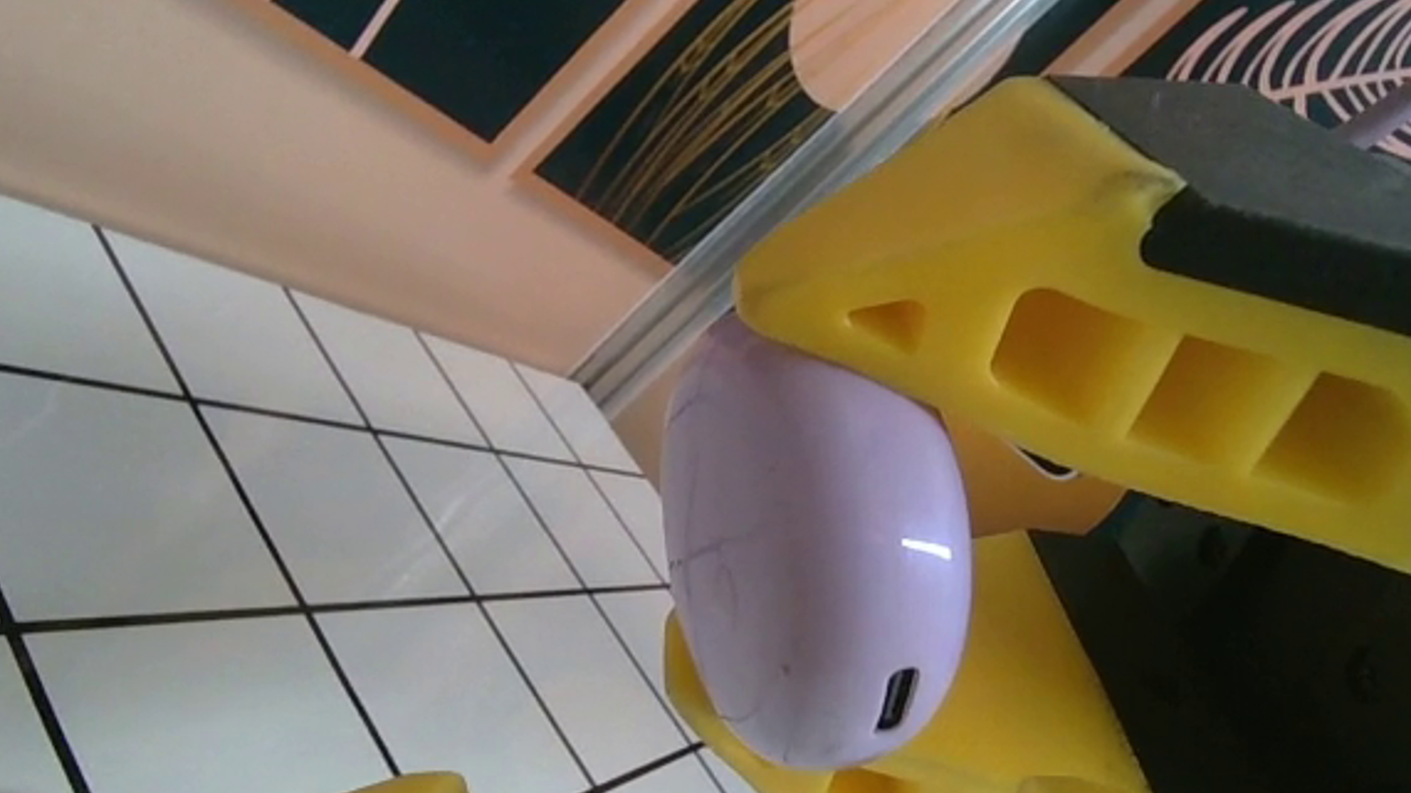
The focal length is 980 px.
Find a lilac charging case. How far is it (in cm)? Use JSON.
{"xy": [814, 490], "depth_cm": 8.6}
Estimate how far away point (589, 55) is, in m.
0.549
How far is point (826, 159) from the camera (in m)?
0.766
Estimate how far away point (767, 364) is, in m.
0.091
